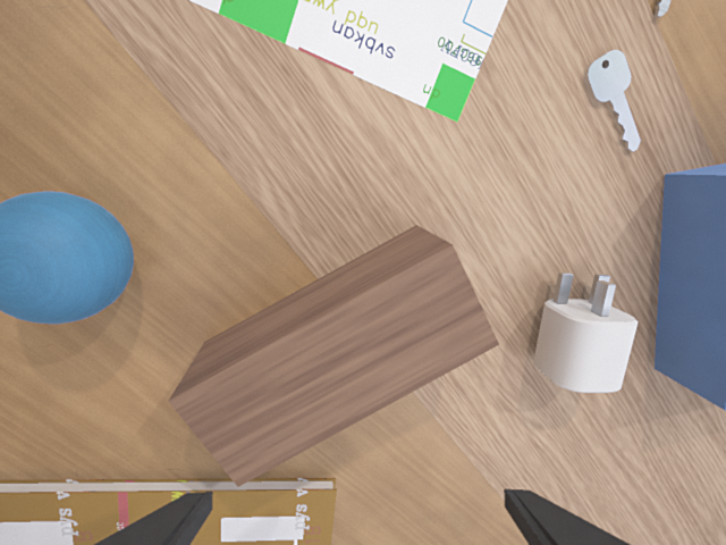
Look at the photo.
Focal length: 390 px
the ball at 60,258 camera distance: 0.143 m
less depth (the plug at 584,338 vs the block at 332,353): the block
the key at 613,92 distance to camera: 0.200 m
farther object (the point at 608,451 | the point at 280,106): the point at 608,451
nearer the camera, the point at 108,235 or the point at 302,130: the point at 108,235
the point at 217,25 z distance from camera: 0.173 m
